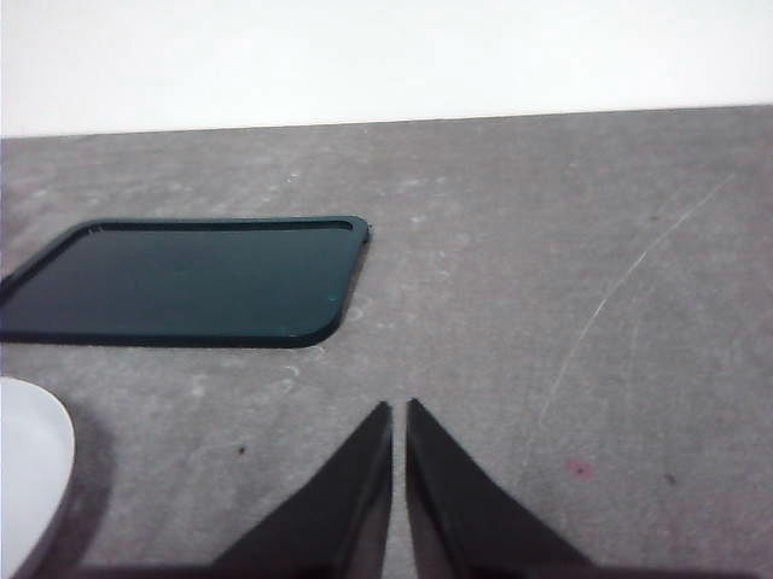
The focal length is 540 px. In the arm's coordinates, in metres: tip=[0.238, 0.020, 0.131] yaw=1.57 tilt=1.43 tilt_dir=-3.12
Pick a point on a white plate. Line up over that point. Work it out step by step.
White plate: pixel (39, 439)
Going straight down, the gripper lands: below the picture
Offset right in the picture ≈ -0.195 m
Offset up in the picture ≈ 0.110 m
Picture right, in the arm's axes = (cos(yaw), sin(yaw)) = (cos(1.57), sin(1.57)) = (0.001, 1.000)
Picture up, in the arm's axes = (-sin(yaw), cos(yaw)) = (-1.000, 0.001)
Move = offset right * picture right + offset up * picture up = -0.195 * (0.001, 1.000) + 0.110 * (-1.000, 0.001) = (-0.110, -0.195) m
Target = tip + move = (0.238, 0.020) + (-0.110, -0.195) = (0.128, -0.175) m
Distance to move = sqrt((-0.110)^2 + (-0.195)^2) = 0.224 m
Lined up to begin with (within 0.02 m)? 0.224 >= 0.02, so no
